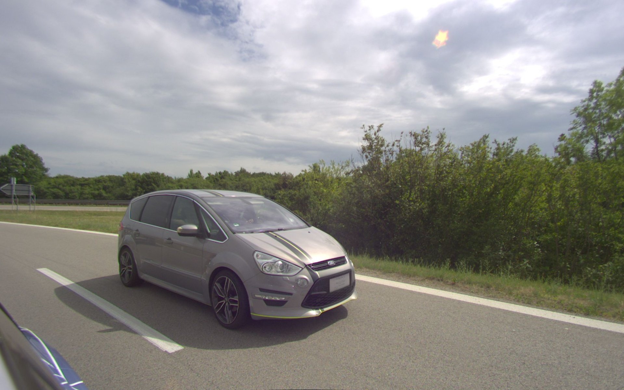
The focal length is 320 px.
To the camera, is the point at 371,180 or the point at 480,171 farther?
the point at 371,180

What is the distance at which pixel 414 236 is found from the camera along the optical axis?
11189 millimetres

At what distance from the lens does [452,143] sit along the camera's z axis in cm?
1155

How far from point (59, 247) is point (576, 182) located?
16484 mm

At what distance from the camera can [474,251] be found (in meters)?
10.2

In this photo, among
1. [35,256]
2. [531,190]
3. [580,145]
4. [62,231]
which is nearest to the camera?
[35,256]

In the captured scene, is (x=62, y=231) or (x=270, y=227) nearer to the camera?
(x=270, y=227)

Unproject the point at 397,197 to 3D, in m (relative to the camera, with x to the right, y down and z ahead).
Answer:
(3.29, 0.14, 11.78)

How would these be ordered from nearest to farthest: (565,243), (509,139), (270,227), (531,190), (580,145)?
(270,227) → (565,243) → (531,190) → (509,139) → (580,145)

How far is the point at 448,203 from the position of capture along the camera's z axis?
10210 millimetres

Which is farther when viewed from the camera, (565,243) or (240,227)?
(565,243)

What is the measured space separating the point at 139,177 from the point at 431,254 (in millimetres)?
74057

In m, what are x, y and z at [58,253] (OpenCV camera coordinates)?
(-6.92, 1.61, 9.02)

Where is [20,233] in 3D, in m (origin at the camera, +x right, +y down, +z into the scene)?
(-13.04, 1.73, 14.78)

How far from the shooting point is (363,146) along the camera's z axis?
13762 millimetres

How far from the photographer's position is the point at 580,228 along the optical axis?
31.2 ft

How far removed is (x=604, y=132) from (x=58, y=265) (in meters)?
20.5

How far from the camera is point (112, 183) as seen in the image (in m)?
70.0

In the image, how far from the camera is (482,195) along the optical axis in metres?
10.4

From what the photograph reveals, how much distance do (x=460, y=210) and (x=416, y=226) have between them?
5.98 feet

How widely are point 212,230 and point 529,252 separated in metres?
9.44

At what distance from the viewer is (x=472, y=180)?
406 inches

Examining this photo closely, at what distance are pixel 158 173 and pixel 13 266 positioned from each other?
230 ft
